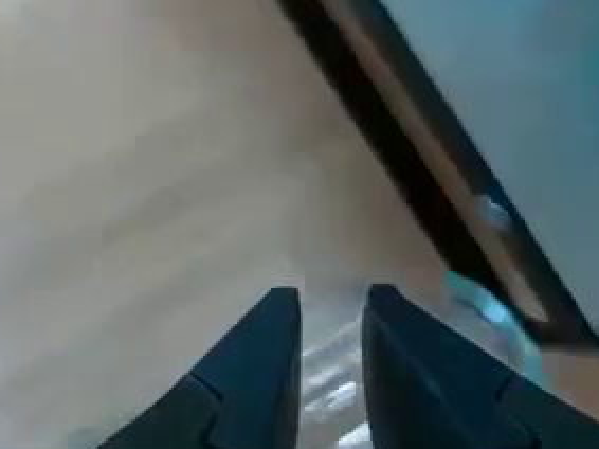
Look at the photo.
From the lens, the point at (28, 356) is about 165 mm away.
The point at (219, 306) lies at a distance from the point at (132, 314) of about 22 mm.
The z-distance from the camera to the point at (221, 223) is 178 mm.
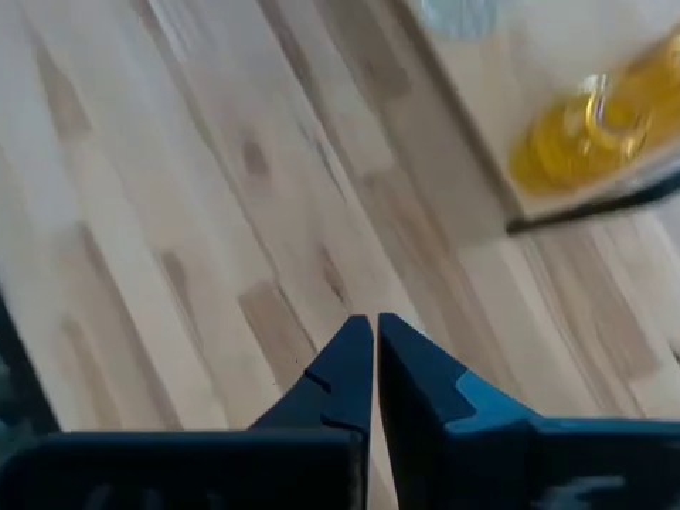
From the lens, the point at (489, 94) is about 359 mm away.
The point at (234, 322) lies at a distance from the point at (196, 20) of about 271 mm.
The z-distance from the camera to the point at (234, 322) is 391 mm.
